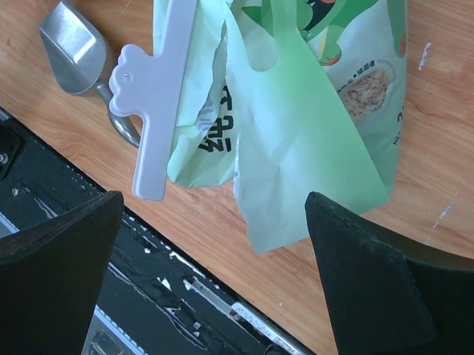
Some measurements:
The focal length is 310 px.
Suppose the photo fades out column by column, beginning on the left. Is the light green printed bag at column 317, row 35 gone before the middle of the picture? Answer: no
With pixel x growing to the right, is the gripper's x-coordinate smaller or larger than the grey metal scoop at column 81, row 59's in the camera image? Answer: larger
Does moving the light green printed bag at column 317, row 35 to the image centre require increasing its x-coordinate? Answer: no
